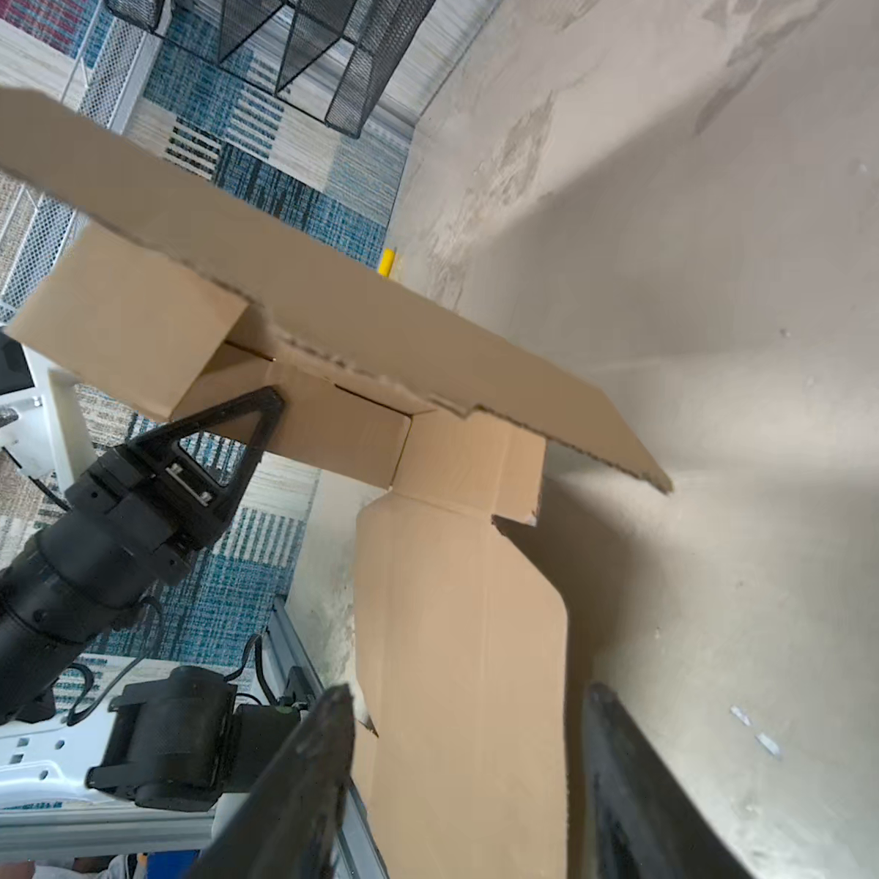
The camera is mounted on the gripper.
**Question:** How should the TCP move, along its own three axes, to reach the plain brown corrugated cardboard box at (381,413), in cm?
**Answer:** The gripper should go 5.1 centimetres to the left, 4.8 centimetres down and 23.5 centimetres forward.

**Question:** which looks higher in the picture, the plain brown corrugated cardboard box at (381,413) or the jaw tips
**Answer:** The plain brown corrugated cardboard box at (381,413) is higher in the picture.

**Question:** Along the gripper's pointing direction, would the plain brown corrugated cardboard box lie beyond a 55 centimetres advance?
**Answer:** no

